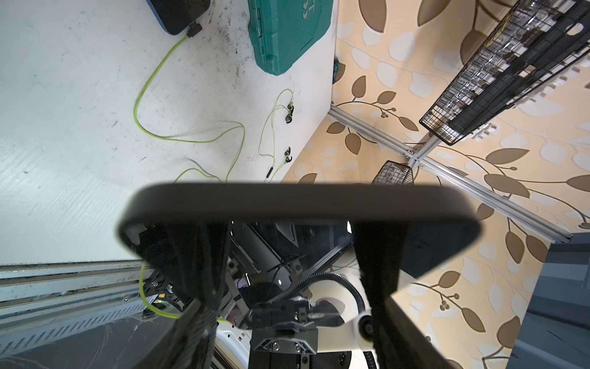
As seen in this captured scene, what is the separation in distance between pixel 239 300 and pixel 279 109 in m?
0.462

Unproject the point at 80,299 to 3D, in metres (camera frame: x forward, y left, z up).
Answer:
(0.317, 0.330, -0.167)

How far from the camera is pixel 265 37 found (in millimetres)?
319

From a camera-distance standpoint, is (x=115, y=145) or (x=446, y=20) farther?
(x=446, y=20)

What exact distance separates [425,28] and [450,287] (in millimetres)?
760

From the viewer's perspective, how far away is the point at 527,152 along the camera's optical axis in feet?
1.856

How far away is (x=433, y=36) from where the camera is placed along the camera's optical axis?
487mm

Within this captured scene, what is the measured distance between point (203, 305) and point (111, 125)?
0.264 metres

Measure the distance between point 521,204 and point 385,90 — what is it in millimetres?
611

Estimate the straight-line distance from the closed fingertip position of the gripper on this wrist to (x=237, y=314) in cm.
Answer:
10.2

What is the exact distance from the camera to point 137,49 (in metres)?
0.223

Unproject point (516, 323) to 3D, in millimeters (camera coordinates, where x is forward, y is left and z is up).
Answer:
(668, -725, -428)

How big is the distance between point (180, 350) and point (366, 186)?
68mm

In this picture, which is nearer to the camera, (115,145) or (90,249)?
(115,145)

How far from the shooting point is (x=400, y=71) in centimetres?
60.5

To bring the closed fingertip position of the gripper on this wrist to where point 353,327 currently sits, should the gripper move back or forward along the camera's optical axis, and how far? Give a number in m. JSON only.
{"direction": "forward", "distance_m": 0.118}

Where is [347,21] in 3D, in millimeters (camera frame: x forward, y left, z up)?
(580, -150, 427)

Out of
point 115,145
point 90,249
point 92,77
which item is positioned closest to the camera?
point 92,77

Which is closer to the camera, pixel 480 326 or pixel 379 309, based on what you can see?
pixel 379 309

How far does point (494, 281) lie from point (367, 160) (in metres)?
0.584

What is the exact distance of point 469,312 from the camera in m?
0.692

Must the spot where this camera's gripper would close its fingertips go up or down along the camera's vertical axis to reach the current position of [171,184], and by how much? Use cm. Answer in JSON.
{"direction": "up", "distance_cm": 5.0}

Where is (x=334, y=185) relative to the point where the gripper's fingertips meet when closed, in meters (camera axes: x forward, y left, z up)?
(-0.042, -0.010, 0.050)

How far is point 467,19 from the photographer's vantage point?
0.427 m

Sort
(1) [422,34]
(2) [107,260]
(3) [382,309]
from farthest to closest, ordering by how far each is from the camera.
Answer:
(1) [422,34]
(2) [107,260]
(3) [382,309]

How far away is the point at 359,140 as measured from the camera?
920 millimetres

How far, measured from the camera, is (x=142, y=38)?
0.221 m
